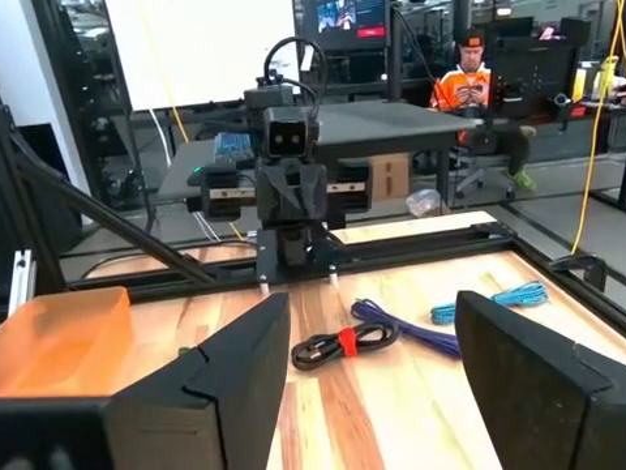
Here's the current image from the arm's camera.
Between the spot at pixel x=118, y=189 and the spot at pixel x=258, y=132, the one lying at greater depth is the spot at pixel x=118, y=189.
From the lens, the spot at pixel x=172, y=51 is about 2.74 m away.
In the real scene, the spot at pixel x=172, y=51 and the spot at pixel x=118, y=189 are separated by 1.44 m, point to point.
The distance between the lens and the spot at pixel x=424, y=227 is 0.81 m.
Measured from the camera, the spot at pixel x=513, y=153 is 3.03 m away.
